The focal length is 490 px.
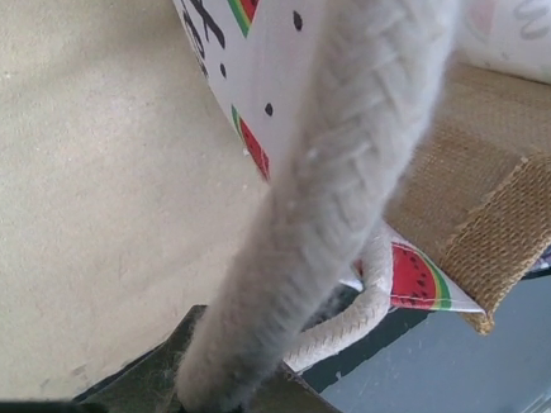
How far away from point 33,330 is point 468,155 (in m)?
0.232

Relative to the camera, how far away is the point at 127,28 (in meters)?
0.214

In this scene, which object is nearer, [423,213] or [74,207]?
[423,213]

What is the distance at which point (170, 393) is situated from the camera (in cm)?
7.8

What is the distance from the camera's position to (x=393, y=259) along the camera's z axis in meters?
0.163

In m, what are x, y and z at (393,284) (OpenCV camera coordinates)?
(0.037, 0.024, 0.155)

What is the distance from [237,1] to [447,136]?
138 millimetres

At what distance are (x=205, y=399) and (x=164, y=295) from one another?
22.7cm

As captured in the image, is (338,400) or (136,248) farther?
(338,400)

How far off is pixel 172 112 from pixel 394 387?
0.382 m

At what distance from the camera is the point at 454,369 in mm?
557

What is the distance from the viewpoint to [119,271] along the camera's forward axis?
0.877ft

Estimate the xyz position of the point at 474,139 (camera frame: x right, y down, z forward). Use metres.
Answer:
(0.084, -0.028, 0.215)

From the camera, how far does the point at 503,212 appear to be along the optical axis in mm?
186

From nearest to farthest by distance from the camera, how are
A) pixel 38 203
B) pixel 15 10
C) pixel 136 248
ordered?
pixel 15 10
pixel 38 203
pixel 136 248

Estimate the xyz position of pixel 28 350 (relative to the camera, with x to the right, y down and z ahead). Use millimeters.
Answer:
(-135, 79, 257)

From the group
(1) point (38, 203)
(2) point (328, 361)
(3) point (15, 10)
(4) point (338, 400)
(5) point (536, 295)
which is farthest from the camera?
(5) point (536, 295)

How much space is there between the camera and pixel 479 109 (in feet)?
0.776

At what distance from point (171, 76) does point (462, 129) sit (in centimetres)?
13.5

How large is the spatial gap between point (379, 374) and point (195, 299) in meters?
0.240

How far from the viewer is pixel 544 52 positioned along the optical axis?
0.762 feet

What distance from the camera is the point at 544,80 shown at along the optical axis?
24.2cm

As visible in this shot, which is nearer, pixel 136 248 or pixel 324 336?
pixel 324 336
